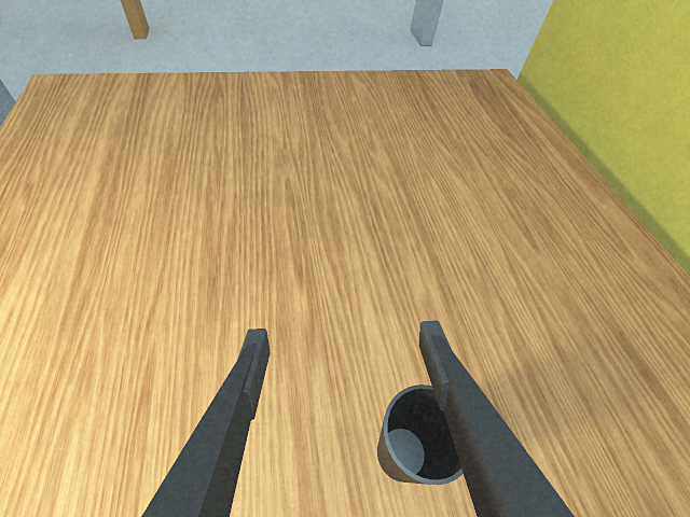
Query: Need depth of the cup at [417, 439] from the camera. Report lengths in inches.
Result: 13.8 inches.
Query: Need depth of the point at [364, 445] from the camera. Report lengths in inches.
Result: 13.7 inches.
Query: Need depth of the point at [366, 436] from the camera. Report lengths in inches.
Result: 13.8 inches.
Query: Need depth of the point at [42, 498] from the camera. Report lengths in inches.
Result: 12.0 inches.
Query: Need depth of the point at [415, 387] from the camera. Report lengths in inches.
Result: 11.2 inches.
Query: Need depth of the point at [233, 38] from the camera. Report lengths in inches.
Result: 92.3 inches.
